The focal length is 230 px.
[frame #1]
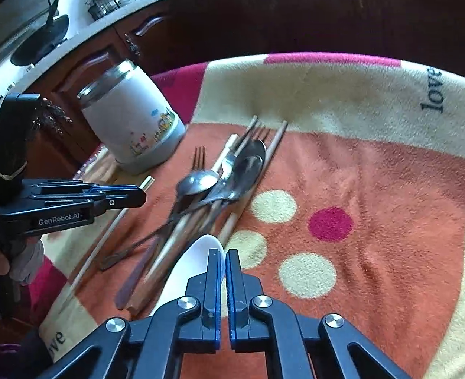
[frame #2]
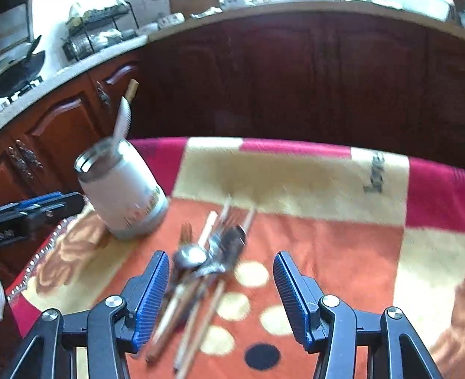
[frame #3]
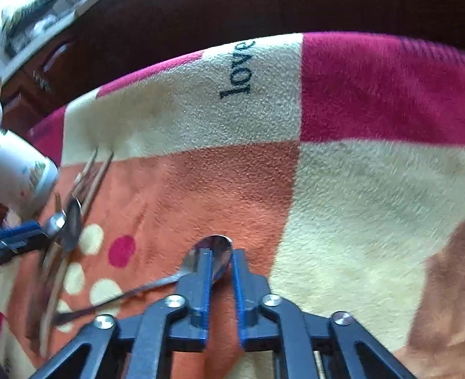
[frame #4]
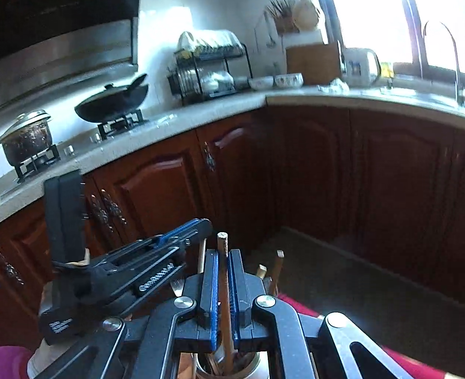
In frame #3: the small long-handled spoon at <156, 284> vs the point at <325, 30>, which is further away the point at <325, 30>
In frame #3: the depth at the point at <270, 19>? 0.640 m
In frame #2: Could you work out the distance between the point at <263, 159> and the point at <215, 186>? 0.085 m
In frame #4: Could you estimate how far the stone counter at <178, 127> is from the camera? 0.744 m
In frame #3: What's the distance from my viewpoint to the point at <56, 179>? 0.274 m
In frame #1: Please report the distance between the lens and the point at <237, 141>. 0.248 m
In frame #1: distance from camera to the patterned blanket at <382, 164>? 0.163 m
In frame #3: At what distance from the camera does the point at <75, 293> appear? 0.155 m
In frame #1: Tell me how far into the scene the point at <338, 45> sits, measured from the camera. 0.691 m
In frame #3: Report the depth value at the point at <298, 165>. 0.141 m
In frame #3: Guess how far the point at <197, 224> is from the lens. 0.153 m
